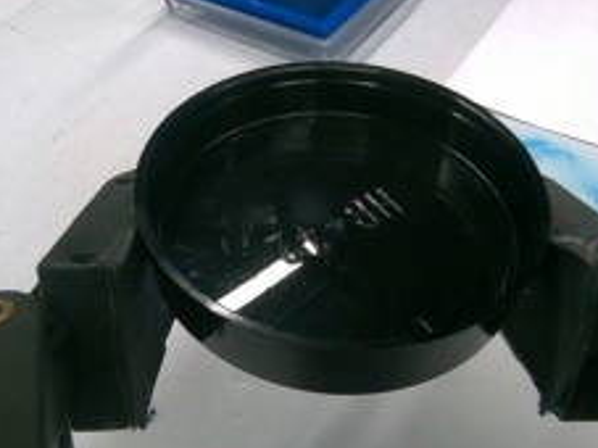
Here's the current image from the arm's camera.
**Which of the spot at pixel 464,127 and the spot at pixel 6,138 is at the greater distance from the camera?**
The spot at pixel 6,138.

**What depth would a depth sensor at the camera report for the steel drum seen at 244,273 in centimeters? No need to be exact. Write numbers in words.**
Steel drum not visible.

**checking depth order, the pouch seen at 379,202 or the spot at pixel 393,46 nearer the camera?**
Not in frame.

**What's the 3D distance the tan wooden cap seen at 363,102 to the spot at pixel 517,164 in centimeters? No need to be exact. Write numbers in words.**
No tan wooden cap in view.

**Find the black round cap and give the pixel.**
343,256

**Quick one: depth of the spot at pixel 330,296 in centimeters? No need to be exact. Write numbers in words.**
Nine centimetres.

